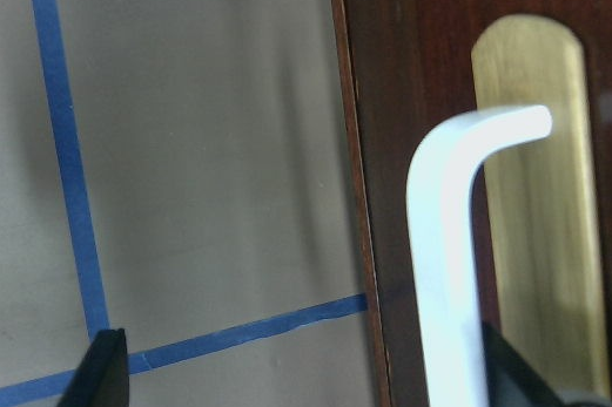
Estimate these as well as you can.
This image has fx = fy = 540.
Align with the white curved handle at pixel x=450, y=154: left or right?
The white curved handle at pixel x=450, y=154? right.
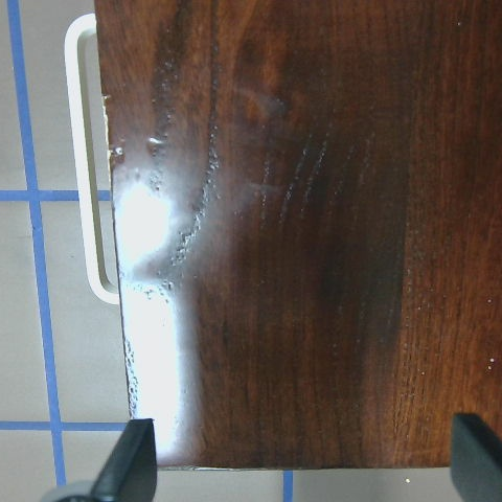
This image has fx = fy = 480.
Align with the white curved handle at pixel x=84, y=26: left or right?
The white curved handle at pixel x=84, y=26? left.
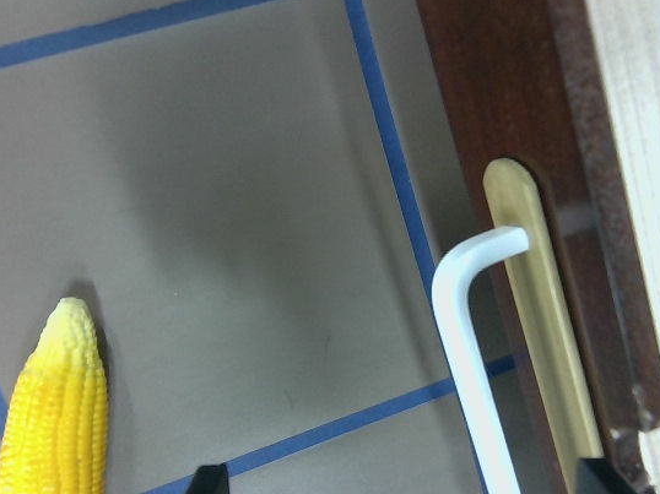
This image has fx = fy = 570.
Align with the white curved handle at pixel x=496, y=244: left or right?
The white curved handle at pixel x=496, y=244? right.
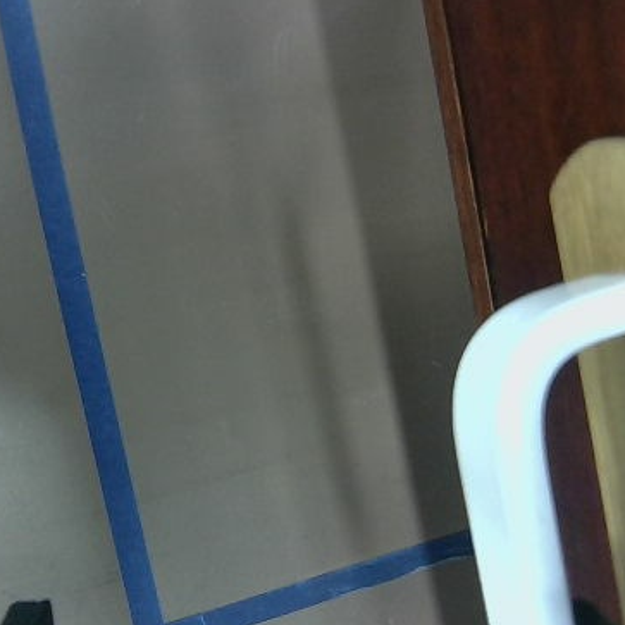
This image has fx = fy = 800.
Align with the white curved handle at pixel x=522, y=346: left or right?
The white curved handle at pixel x=522, y=346? right.
